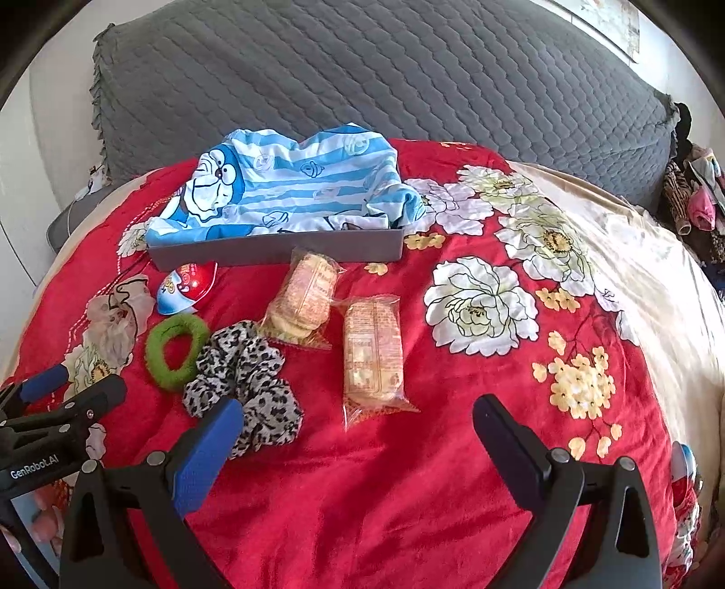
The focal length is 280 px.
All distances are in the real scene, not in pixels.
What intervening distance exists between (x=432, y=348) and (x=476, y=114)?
0.664 metres

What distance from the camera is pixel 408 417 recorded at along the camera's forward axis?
0.170 metres

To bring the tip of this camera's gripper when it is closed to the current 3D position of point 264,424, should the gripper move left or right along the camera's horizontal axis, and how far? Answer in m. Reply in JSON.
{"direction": "left", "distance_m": 0.057}

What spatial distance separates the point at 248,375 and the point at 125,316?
0.571ft

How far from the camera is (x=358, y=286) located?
24.6 cm

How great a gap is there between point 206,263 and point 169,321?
0.072m

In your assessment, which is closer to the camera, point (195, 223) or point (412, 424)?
point (412, 424)

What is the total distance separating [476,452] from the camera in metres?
0.150

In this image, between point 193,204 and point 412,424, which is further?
point 193,204

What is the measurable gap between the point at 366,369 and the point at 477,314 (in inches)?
4.27

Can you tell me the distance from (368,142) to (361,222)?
199mm

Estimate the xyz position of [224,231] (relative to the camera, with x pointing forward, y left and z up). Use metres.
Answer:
(0.254, 0.141, 0.088)

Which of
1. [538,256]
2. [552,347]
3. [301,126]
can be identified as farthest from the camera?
[301,126]

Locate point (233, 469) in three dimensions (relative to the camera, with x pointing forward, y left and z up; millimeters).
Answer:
(146, 81, -98)

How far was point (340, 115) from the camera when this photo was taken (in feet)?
1.733

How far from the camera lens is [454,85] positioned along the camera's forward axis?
47.0 centimetres

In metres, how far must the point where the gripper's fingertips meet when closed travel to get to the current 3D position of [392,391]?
0.042

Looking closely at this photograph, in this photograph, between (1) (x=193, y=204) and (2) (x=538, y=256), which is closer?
(2) (x=538, y=256)

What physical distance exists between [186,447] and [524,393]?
7.98 inches

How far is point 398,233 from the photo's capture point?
0.803 ft

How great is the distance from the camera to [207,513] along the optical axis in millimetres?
123

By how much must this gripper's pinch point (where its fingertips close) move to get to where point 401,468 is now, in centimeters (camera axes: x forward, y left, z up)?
(2.0, -2.4, -5.6)

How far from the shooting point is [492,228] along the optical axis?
29.4cm

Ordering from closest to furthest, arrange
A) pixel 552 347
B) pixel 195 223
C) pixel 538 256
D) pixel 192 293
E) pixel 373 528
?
pixel 373 528 < pixel 552 347 < pixel 192 293 < pixel 538 256 < pixel 195 223

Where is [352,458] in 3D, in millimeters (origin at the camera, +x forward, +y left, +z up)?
(153, 5, -86)

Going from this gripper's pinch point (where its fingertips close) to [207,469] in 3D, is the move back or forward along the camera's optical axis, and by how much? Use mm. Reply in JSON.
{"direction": "back", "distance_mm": 57}

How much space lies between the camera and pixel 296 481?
0.461 feet
